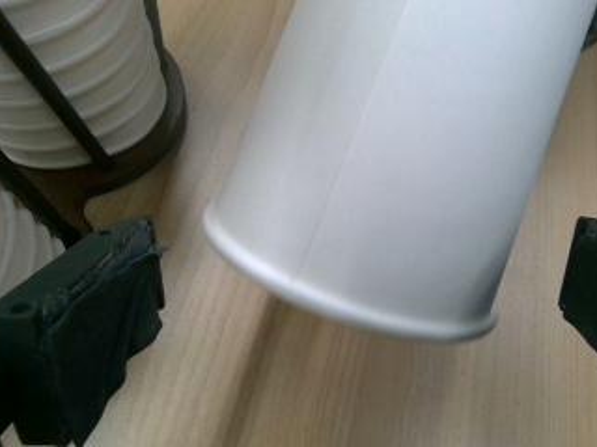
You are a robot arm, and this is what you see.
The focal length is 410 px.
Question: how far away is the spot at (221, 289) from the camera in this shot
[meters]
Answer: Estimated at 0.187 meters.

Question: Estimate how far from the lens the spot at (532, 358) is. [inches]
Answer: The spot at (532, 358) sits about 7.4 inches away.

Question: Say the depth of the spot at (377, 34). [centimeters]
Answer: Looks like 7.2 centimeters.

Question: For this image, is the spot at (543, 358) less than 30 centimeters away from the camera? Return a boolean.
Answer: true

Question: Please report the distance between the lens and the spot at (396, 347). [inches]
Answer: I'd estimate 7.3 inches.

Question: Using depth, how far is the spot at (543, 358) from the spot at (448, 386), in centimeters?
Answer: The distance is about 5.2 centimeters.

